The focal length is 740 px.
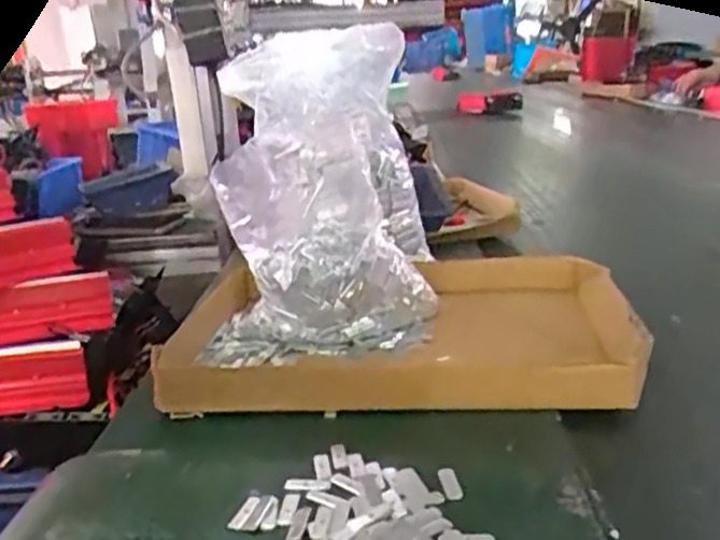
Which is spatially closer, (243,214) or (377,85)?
(243,214)

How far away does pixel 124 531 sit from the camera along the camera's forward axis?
0.366 m

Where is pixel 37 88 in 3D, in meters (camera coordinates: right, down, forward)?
(-1.048, -0.589, 2.396)

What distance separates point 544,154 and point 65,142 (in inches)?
35.65

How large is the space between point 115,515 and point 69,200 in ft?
2.546

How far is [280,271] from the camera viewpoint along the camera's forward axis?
524 millimetres

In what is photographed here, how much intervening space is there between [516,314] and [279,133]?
0.252 metres

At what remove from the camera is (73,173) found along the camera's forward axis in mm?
1071

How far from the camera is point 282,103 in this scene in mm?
658

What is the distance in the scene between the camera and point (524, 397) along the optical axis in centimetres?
46.7

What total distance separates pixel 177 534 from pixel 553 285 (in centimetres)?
38.1

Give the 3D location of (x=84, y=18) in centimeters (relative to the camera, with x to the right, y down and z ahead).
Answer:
(-90.4, -82.5, 242.2)

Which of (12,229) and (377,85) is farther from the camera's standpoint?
(12,229)

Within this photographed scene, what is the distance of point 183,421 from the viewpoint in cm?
48.2

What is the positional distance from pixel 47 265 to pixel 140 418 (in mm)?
359

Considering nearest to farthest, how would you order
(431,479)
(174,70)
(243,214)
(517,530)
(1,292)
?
1. (517,530)
2. (431,479)
3. (243,214)
4. (1,292)
5. (174,70)

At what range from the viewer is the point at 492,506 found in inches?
14.49

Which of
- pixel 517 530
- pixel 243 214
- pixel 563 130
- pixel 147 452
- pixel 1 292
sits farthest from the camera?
pixel 563 130

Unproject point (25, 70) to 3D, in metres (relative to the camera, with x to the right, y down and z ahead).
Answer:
(-1.086, -0.648, 2.396)

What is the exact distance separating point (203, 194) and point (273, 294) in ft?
1.465

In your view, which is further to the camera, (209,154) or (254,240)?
(209,154)

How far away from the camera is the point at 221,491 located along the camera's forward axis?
398 mm

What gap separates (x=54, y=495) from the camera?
40.5 cm
